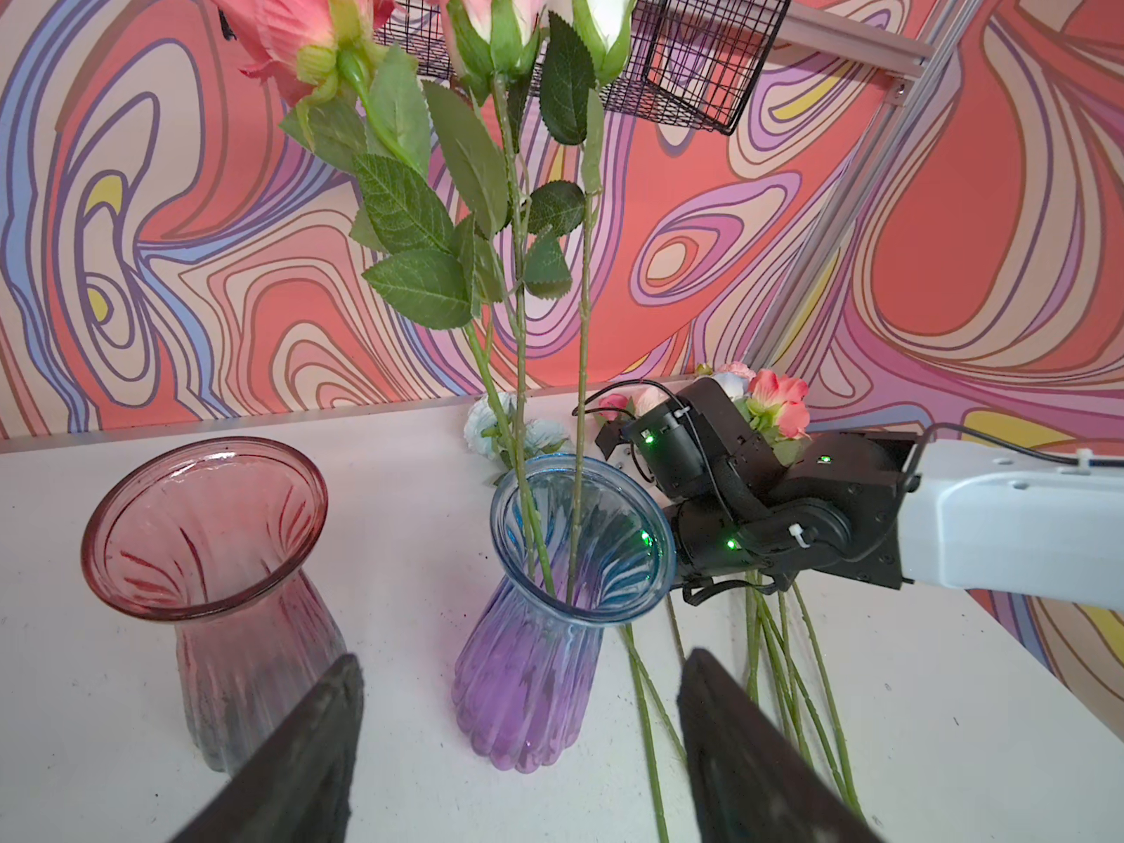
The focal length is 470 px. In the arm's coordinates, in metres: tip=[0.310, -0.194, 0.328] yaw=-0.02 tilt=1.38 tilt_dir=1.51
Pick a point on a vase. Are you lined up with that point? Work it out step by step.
Vase: at (533, 641)
Spot straight below the gripper: below the image
Gap right in the image ≈ 0.045 m
Gap up in the image ≈ 0.100 m
Image right, in the arm's axes = (cos(yaw), sin(yaw)) = (cos(-0.02), sin(-0.02)) = (1.000, -0.020)
Image up, in the arm's axes = (-sin(yaw), cos(yaw)) = (0.020, 1.000)
Move = gap right × image right + gap up × image up = 0.045 × (1.000, -0.020) + 0.100 × (0.020, 1.000) = (0.047, 0.099) m
Goal = tip + move = (0.310, -0.194) + (0.047, 0.099) = (0.357, -0.095) m
Distance to move = √(0.047² + 0.099²) = 0.110 m
Lined up (within 0.02 m)? 0.110 ≥ 0.02, so no
